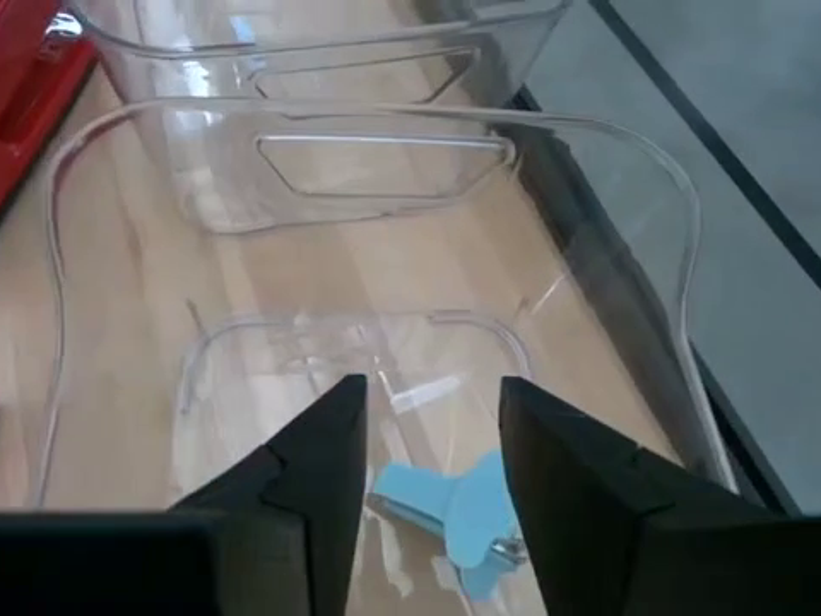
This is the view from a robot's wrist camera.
Are the gripper fingertips closer than 12cm to the light blue staple remover near x=460, y=512?
1: No 2: Yes
2
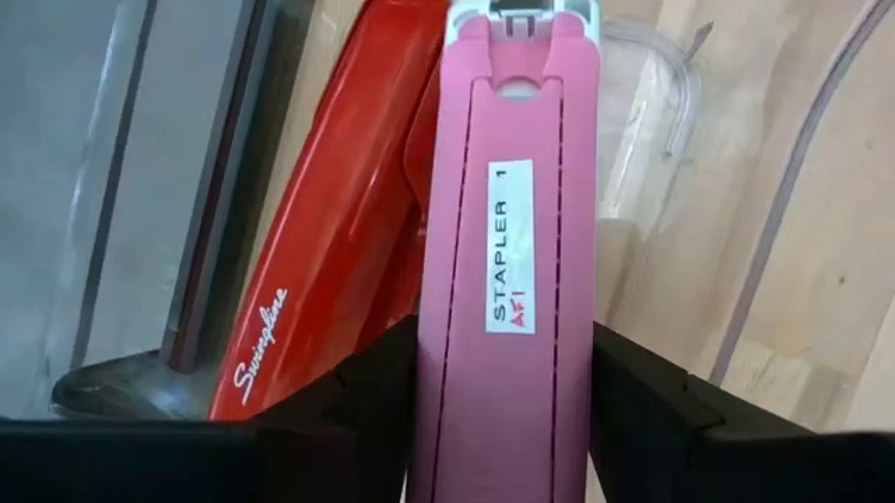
Are the gripper fingertips closer than 6cm to the pink stapler?
1: Yes 2: No
1
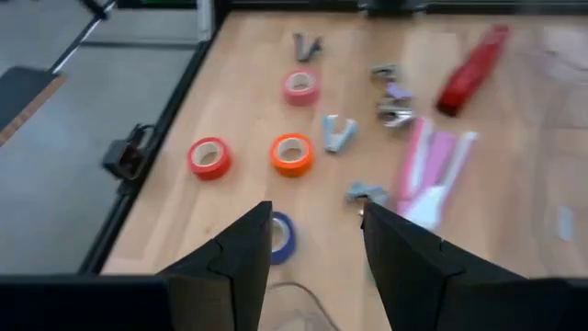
Are the gripper fingertips closer than 50cm to the blue-purple roll near x=281, y=233?
1: Yes 2: No
1
